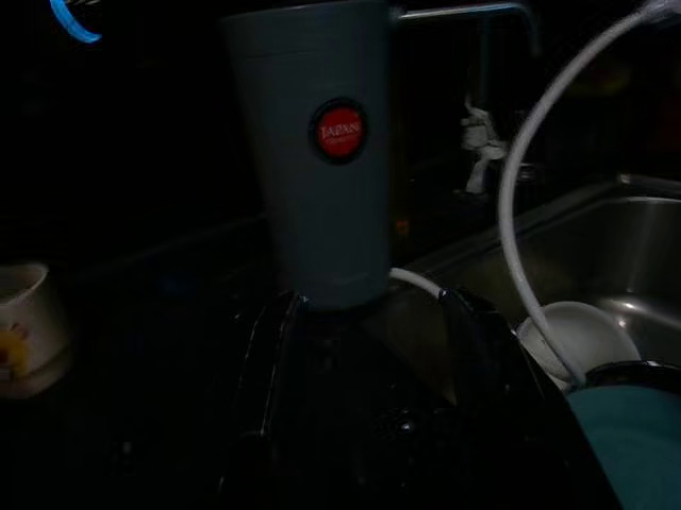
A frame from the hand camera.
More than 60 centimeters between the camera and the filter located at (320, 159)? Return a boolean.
False
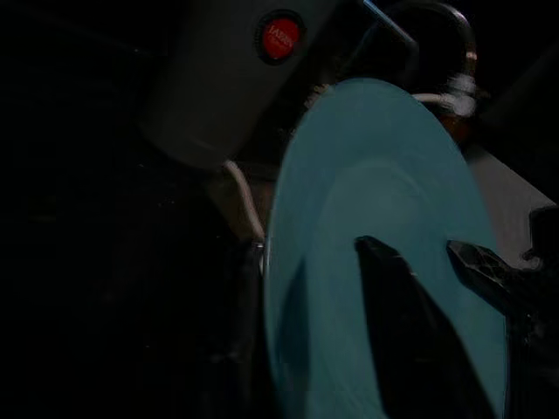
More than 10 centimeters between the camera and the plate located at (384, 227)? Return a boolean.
True
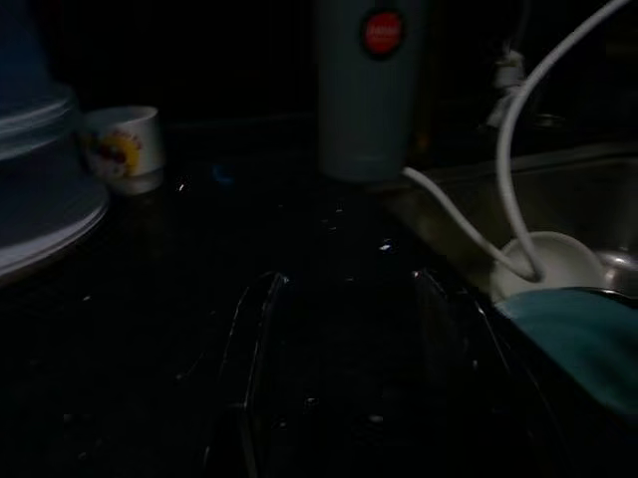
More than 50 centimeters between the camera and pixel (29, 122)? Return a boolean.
False
